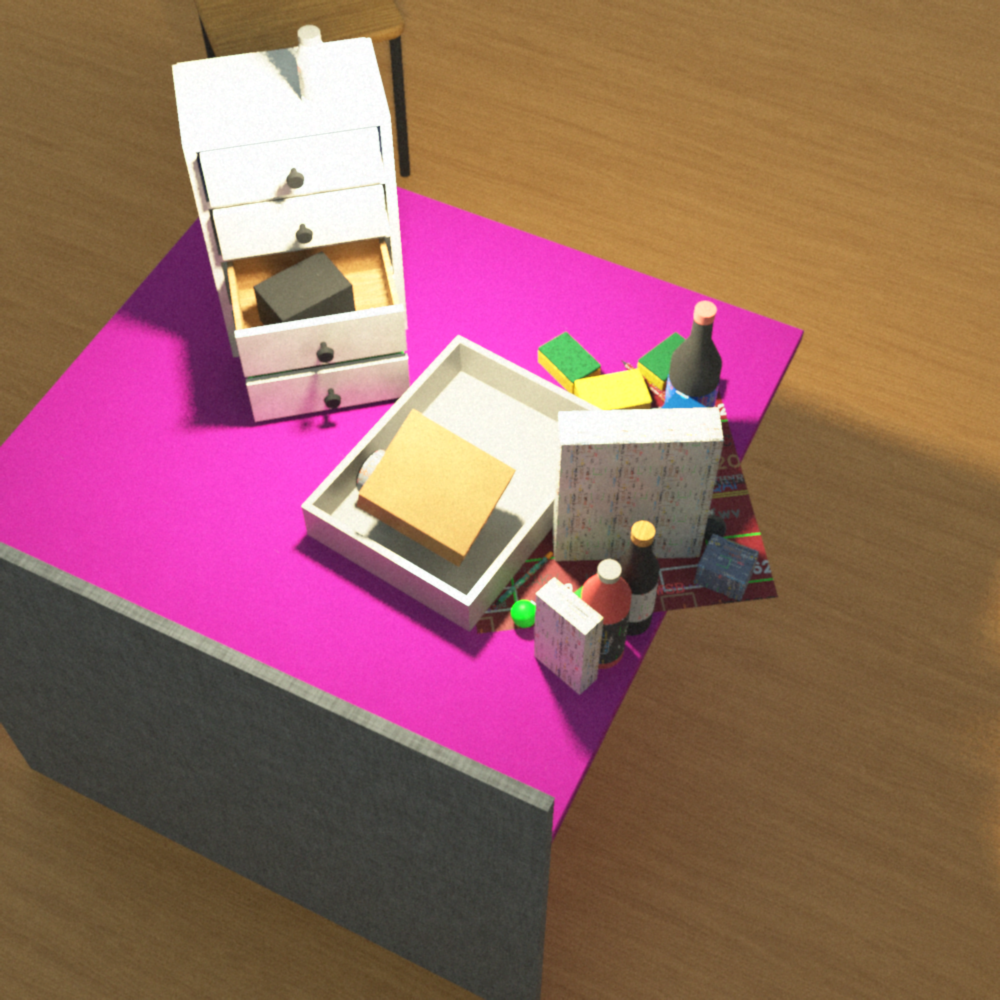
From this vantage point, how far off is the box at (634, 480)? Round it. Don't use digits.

seven feet

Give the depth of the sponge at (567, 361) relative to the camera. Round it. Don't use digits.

eight feet

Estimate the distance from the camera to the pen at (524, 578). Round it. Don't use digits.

seven feet

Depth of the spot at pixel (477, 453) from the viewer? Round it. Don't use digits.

seven feet

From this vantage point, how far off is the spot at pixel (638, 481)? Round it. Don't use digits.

seven feet

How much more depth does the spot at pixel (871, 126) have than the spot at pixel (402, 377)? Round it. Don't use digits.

five feet

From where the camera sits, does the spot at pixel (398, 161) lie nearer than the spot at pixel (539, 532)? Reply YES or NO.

NO

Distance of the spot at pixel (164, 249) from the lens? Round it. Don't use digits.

twelve feet

